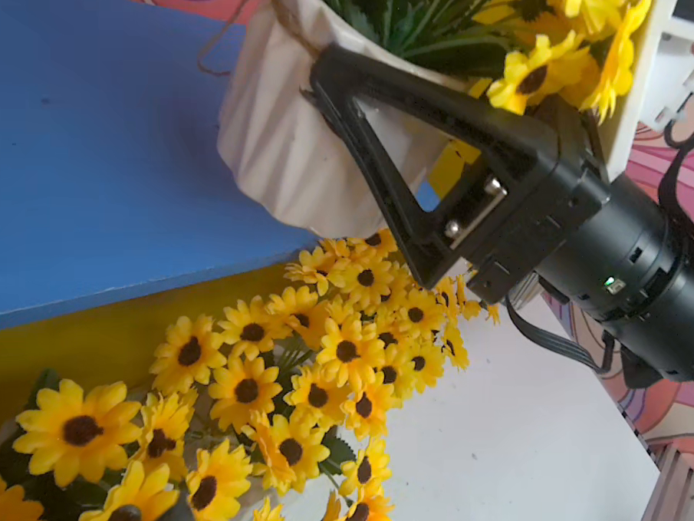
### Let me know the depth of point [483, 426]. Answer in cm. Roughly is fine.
About 53 centimeters.

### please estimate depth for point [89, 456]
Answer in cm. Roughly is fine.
About 21 centimeters.

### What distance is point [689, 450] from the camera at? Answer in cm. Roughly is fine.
About 72 centimeters.

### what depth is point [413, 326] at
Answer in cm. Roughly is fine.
About 35 centimeters.

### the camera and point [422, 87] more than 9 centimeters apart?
Yes.

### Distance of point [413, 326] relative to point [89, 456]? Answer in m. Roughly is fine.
About 0.20 meters.

